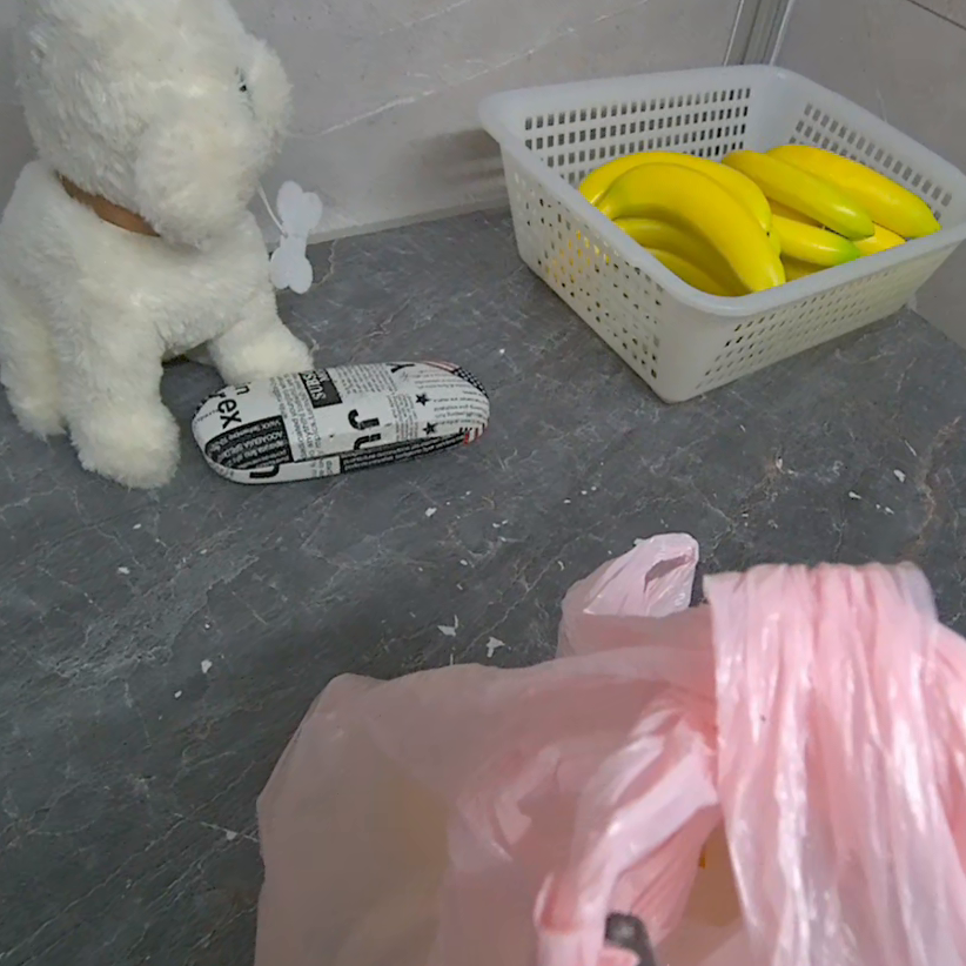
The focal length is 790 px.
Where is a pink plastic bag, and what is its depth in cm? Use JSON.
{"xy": [857, 806], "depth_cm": 9.1}
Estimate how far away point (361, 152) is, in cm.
61.0
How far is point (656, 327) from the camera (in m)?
0.499
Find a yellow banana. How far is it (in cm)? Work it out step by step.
Location: (795, 189)
Endpoints: (727, 159), (872, 225)
Size in pixels = √((872 - 727)² + (225 - 159)²) = 159 px
True size ≈ 12.4 cm
Depth = focal length · true size / size in pixels = 790 · 12.4 / 159 = 61.6 cm
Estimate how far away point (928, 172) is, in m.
0.636
